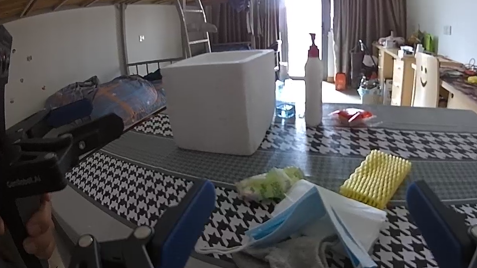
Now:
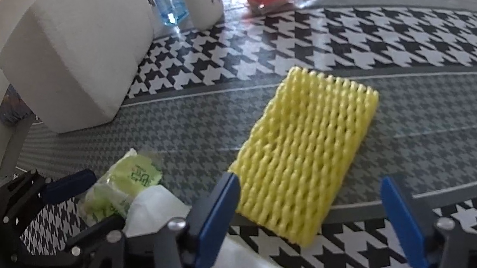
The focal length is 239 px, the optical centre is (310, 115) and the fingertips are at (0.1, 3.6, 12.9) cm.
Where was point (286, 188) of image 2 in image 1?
[373, 190]
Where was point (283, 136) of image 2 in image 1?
[370, 173]
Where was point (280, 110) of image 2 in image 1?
[368, 164]
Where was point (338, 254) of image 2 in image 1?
[393, 215]
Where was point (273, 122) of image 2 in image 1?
[366, 168]
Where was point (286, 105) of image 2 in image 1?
[371, 162]
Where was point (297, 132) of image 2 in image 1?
[376, 172]
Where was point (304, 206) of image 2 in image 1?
[381, 197]
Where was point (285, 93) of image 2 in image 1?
[371, 158]
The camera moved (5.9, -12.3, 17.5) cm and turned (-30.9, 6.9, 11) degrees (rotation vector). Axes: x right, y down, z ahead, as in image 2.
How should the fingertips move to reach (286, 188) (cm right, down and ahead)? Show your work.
Same point in image 1: (373, 190)
Lens distortion: small
Corrected for the turn = (373, 190) rotated by (30.9, -6.9, -11) degrees = (342, 48)
Parallax in y = 48 - 188 = -140 px
Pixels from centre = 48 - 115 = -67 px
Depth = (focal length * move down - pixels from centre * move ahead) / parallax = (239 * (-12.3) - (-67) * 17.5) / (-140) = (-2939.7 - (-1172.5)) / (-140) = -1767.2 / (-140) = 12.6 cm
Right of the camera ≈ -1.3 cm
Down from the camera ≈ 4.0 cm
From the fingertips = (right, down, depth) - fingertips = (-1.3, 4.0, 12.6) - (0.1, 3.6, 12.9) = (-1.4, 0.4, -0.3) cm
Between the fingers? yes
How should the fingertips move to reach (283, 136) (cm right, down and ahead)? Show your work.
Same point in image 1: (370, 173)
Lens distortion: small
Corrected for the turn = (370, 173) rotated by (30.9, -6.9, -11) degrees = (338, 31)
Parallax in y = 31 - 136 = -105 px
Pixels from centre = 31 - 115 = -84 px
Depth = (focal length * move down - pixels from centre * move ahead) / parallax = (239 * (-12.3) - (-84) * 17.5) / (-105) = (-2939.7 - (-1470)) / (-105) = -1469.7 / (-105) = 14.0 cm
Right of the camera = (x - centre x) * depth / focal length = (283 - 310) * 14.0 / 239 = -1.6 cm
Down from the camera = (y - centre y) * depth / focal length = (136 - 115) * 14.0 / 239 = 1.2 cm
From the fingertips = (right, down, depth) - fingertips = (-1.6, 1.2, 14.0) - (0.1, 3.6, 12.9) = (-1.7, -2.4, 1.1) cm
Between the fingers? no
